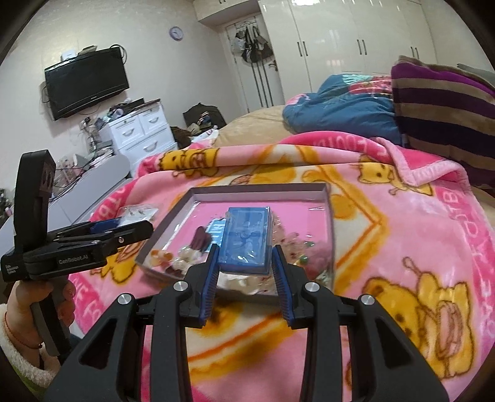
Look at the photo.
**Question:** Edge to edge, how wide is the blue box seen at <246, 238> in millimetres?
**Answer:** 30 mm.

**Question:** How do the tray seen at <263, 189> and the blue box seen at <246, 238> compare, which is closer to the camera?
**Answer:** The blue box.

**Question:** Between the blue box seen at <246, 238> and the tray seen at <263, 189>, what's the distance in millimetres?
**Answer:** 280 mm.

